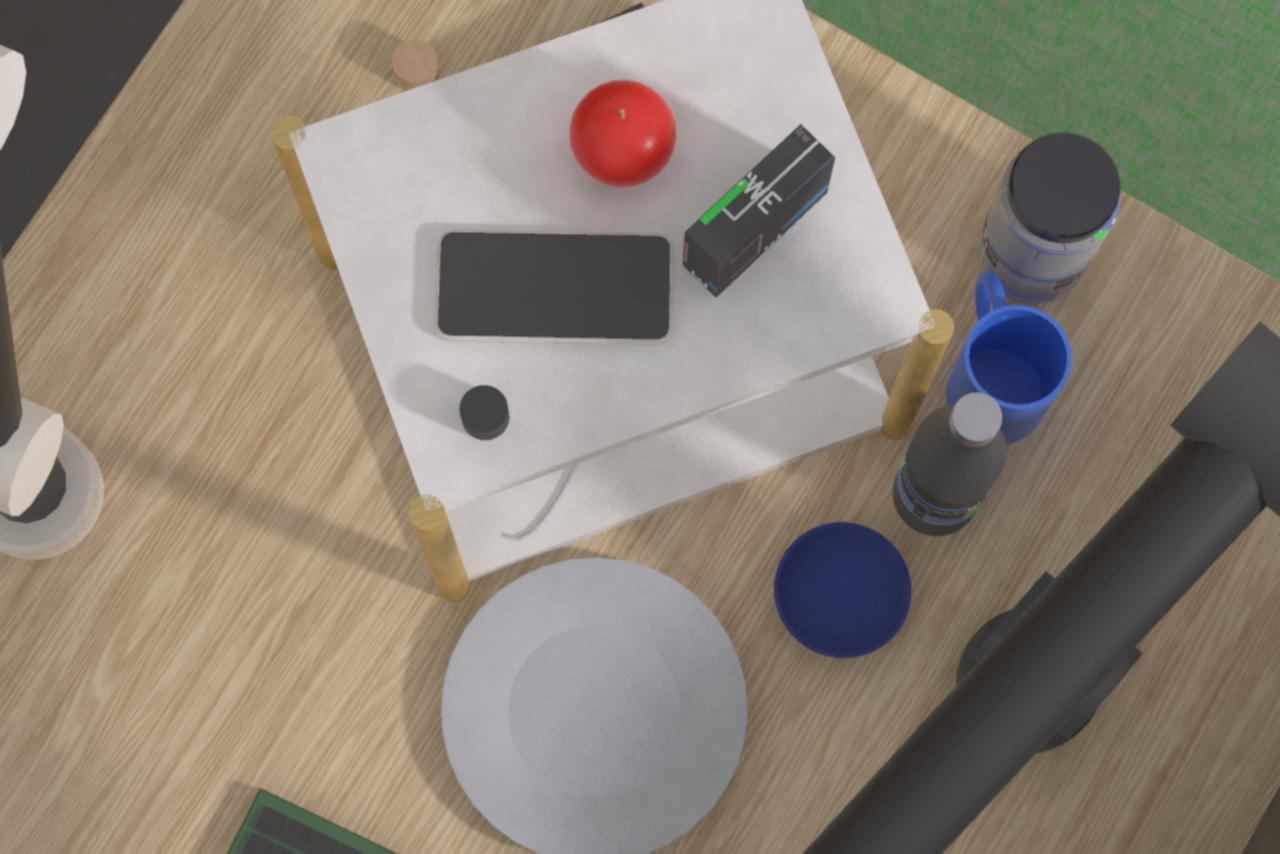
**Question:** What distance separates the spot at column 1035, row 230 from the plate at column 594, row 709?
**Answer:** 0.43 metres or so.

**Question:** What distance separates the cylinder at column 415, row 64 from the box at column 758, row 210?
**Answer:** 0.43 metres or so.

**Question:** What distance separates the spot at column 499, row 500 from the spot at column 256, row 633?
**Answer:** 0.19 metres or so.

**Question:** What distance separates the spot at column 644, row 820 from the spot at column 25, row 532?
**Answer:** 0.46 metres or so.

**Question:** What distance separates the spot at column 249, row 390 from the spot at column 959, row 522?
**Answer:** 0.50 metres or so.

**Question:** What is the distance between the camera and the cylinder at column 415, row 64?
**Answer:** 1.93 metres.

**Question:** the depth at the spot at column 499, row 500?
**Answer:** Estimated at 1.87 metres.

